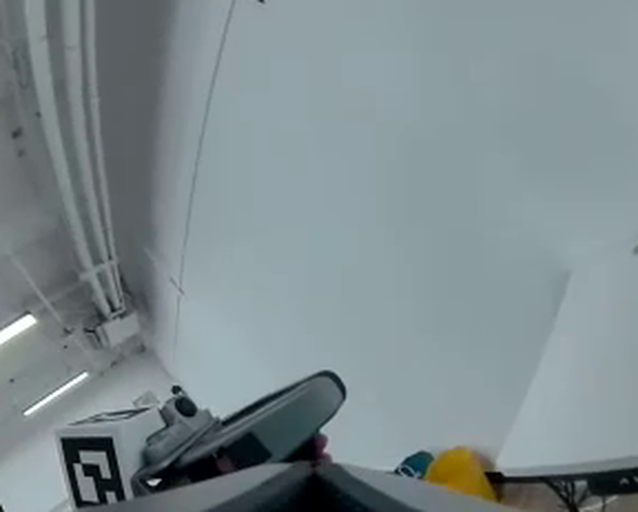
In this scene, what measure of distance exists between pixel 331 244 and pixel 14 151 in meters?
3.068

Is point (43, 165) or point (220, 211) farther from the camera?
point (43, 165)

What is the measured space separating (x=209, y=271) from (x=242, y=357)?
0.881 metres

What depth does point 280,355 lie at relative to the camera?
2.266 m

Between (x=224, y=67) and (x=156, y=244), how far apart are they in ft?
6.869

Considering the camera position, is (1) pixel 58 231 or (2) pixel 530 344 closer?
(2) pixel 530 344

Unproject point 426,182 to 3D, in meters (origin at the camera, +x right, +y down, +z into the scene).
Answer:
(0.327, -0.228, 1.004)

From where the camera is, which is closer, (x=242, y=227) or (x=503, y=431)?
(x=503, y=431)

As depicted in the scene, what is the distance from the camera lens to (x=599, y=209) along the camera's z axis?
0.677 m

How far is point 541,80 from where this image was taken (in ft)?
2.181

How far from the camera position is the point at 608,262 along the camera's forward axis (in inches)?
24.43

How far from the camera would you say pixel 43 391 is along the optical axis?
171.56 inches

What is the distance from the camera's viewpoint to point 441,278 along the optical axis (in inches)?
43.32

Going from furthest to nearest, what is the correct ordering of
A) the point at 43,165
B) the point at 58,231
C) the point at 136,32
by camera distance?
the point at 58,231 → the point at 43,165 → the point at 136,32

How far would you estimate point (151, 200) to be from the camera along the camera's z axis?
8.535 ft

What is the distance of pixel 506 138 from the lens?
2.569ft

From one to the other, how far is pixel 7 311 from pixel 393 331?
4455 mm

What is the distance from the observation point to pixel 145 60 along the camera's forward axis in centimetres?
179.2

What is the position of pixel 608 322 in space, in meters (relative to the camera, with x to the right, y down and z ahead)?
(0.464, 0.092, 0.433)

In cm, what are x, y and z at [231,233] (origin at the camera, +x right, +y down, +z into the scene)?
(-52.6, -13.9, 198.7)

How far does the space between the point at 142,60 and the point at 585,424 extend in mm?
2486

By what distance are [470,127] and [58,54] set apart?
1.878 metres

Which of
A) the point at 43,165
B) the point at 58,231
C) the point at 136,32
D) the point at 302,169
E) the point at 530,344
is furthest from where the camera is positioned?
the point at 58,231
